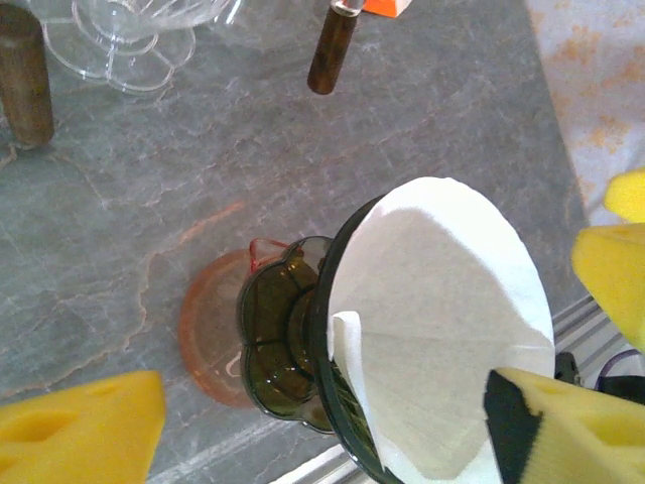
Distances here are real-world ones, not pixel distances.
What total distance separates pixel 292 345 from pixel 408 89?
32.5cm

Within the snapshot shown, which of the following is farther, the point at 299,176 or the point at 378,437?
the point at 299,176

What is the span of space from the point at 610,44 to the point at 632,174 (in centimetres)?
54.3

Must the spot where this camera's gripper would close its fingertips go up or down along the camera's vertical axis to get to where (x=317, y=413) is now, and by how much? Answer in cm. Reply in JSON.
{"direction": "down", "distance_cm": 4.7}

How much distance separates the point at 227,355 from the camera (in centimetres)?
26.1

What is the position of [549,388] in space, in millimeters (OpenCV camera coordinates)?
(47, 29, 79)

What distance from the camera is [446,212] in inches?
5.88

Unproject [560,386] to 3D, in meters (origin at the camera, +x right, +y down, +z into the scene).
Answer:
(0.049, 0.029, 0.080)

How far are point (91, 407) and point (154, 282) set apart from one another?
7.33 inches

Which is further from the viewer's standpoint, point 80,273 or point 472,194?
point 80,273

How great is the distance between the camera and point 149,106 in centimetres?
26.5

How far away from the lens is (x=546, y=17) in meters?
0.63

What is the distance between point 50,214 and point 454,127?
1.292 ft

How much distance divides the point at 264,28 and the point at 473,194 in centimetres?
26.2

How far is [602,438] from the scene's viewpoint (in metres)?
0.07

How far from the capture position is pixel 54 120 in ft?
0.77

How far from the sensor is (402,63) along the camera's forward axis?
0.41m

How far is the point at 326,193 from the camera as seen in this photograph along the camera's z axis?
33.2 centimetres

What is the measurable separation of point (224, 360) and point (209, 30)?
24.2cm

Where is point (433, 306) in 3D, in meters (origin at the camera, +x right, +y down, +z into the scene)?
(0.051, 0.028, 0.173)

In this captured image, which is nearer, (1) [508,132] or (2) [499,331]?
(2) [499,331]

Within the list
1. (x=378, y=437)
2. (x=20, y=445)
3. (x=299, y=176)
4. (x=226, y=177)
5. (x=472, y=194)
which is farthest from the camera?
(x=299, y=176)

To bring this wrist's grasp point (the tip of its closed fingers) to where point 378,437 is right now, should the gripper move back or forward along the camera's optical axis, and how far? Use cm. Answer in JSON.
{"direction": "forward", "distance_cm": 2.5}

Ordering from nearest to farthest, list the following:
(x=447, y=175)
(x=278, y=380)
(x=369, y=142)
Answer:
(x=278, y=380) → (x=369, y=142) → (x=447, y=175)

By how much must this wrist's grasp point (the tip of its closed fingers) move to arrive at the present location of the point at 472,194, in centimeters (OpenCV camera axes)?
(5.5, -5.3, 5.1)

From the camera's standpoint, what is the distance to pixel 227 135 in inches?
11.50

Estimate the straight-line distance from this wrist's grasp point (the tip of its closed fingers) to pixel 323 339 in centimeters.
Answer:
2.2
